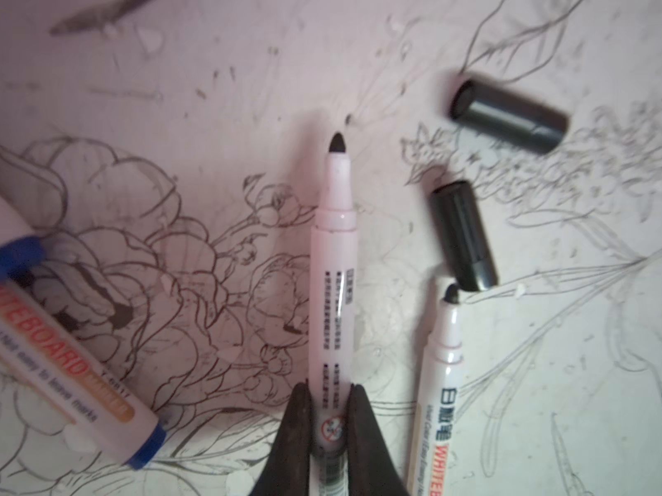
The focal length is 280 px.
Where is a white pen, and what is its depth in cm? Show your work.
Position in the image: (441, 369)
Endpoints: (418, 388), (456, 393)
Size in the image = sqrt((456 - 418)**2 + (393 - 388)**2) = 38 px
Physical size ~ 1.4 cm
Distance = focal length * physical size / size in the image = 280 * 1.4 / 38 = 10.3 cm
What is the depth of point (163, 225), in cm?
8.6
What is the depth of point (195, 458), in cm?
10.3
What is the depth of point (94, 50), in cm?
7.6
